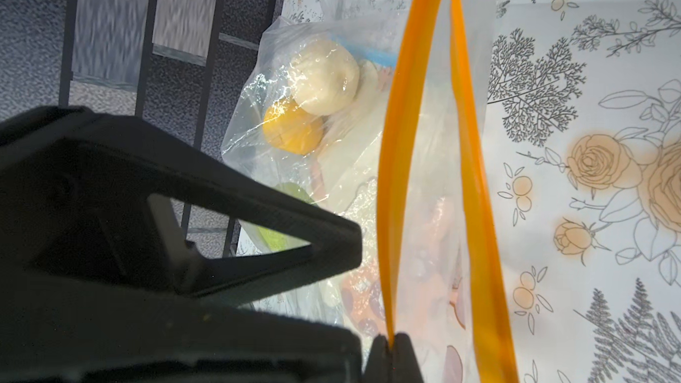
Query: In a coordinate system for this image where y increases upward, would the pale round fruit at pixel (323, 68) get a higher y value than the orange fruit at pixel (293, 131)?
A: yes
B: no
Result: A
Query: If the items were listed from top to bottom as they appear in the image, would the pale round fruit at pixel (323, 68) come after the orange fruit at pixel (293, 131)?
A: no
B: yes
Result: A
